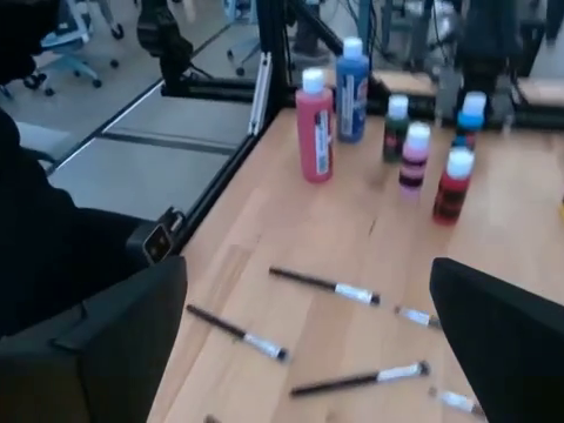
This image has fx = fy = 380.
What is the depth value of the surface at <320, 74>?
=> Somewhere near 0.491 meters.
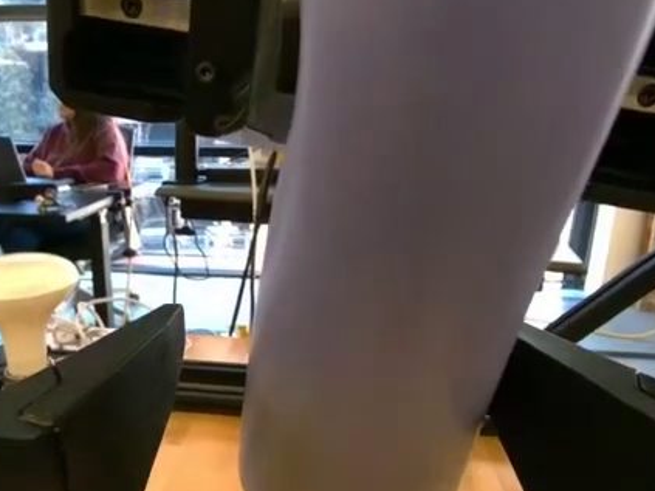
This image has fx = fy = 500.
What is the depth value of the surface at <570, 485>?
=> Somewhere near 0.079 meters.
